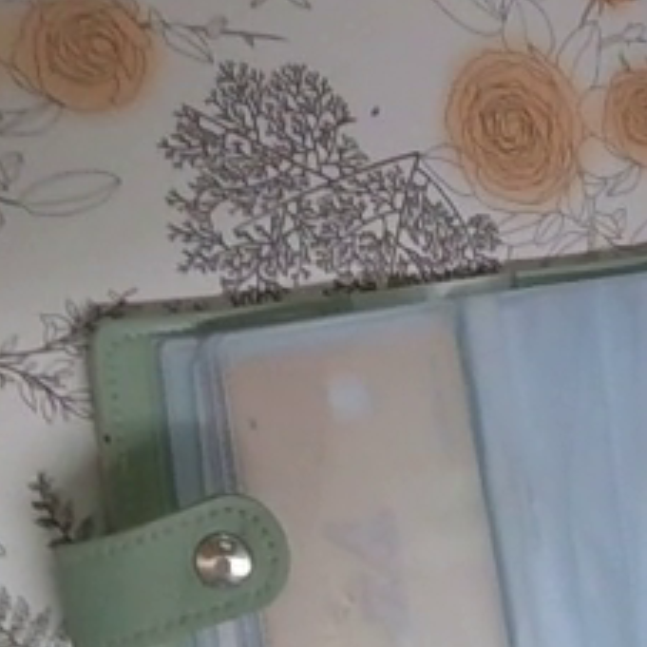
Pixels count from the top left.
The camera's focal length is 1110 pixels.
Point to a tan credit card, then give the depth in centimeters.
(x=360, y=548), 23.1 centimeters
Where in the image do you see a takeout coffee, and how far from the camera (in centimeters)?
Not in the image.
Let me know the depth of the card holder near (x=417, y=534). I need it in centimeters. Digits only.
23.6
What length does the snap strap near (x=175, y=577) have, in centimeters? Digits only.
4.2
